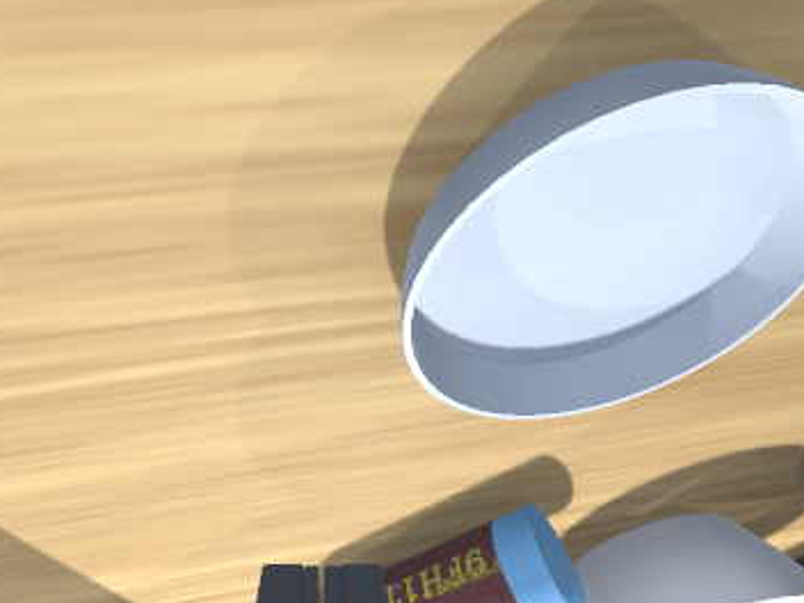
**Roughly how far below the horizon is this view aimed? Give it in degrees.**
approx. 40°

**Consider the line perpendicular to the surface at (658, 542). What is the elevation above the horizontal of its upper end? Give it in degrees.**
approx. 31°

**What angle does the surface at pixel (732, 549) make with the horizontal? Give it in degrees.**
approx. 64°

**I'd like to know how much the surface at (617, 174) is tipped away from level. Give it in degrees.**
approx. 0°

